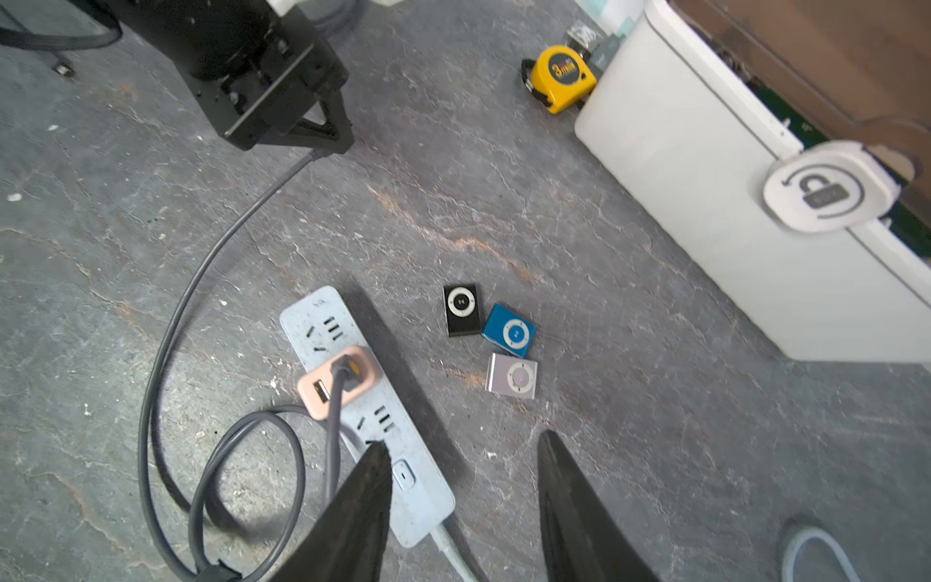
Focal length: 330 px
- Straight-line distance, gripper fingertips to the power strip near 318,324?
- 17.5 cm
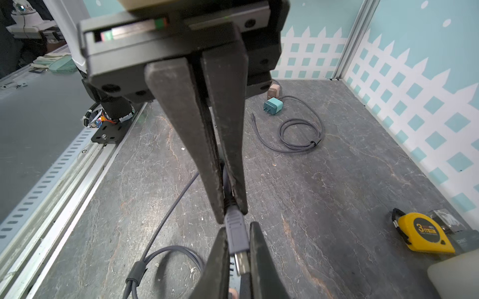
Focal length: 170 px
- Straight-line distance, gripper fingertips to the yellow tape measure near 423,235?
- 35.2 cm
